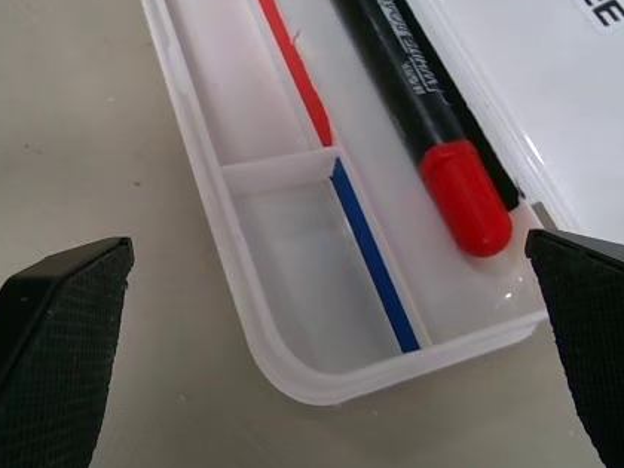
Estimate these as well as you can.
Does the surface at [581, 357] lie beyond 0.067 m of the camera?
Yes.
